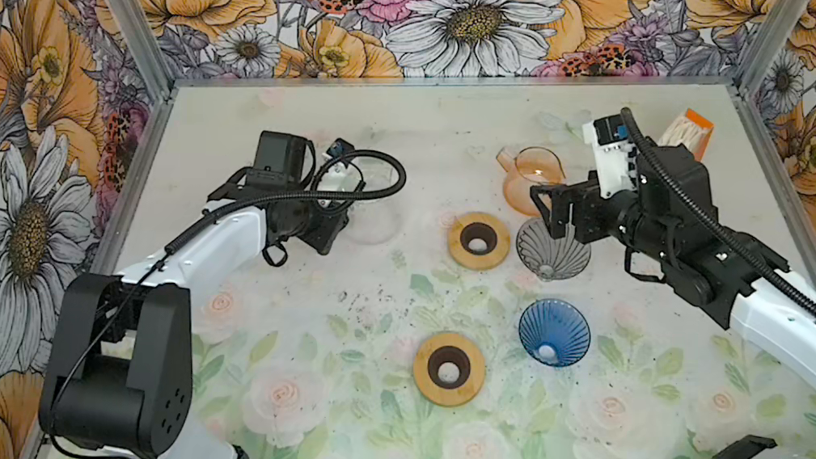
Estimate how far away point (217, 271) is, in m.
0.574
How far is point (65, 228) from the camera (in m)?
0.956
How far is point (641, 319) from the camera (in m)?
0.926
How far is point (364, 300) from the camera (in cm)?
94.0
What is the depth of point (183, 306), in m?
0.476
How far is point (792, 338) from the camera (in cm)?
51.0
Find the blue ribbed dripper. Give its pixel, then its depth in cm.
(557, 335), 87.0 cm
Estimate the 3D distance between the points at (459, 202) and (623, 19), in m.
0.476
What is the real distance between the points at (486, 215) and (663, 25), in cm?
52.3
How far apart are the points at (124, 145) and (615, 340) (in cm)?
91.4
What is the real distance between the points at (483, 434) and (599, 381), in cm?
18.1
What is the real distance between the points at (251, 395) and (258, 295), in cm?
15.0
